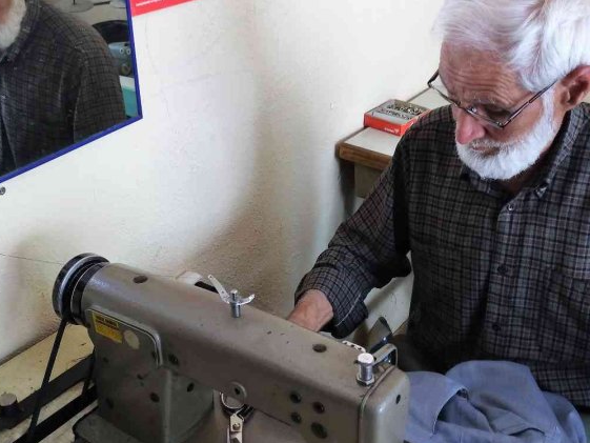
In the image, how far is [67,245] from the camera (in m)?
1.27

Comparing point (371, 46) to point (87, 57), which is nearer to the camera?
point (87, 57)

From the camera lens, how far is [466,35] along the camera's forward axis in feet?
3.93

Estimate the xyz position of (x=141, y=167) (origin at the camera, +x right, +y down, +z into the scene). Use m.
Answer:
(-0.28, -0.10, 1.36)

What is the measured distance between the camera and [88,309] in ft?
3.44

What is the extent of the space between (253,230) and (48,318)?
569 millimetres

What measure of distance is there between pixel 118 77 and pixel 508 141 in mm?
657

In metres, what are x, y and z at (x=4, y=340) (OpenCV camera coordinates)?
(-0.48, 0.20, 1.23)

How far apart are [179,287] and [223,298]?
7 centimetres

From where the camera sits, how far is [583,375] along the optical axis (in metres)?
1.40

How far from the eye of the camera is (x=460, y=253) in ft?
4.69

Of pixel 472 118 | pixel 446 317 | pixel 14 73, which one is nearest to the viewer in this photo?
pixel 14 73

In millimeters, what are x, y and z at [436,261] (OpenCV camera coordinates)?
(274, 77, 1468)

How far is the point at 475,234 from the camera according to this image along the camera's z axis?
55.1 inches

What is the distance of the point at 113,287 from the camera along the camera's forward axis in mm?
1035

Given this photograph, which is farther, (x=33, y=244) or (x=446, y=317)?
(x=446, y=317)

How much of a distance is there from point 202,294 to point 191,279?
127 mm

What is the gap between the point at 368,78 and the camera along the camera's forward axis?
6.55ft

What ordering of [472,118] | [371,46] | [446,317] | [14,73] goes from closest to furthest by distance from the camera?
1. [14,73]
2. [472,118]
3. [446,317]
4. [371,46]

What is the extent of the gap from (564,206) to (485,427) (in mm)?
443

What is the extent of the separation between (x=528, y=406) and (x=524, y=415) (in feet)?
0.08

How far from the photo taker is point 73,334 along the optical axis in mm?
1301
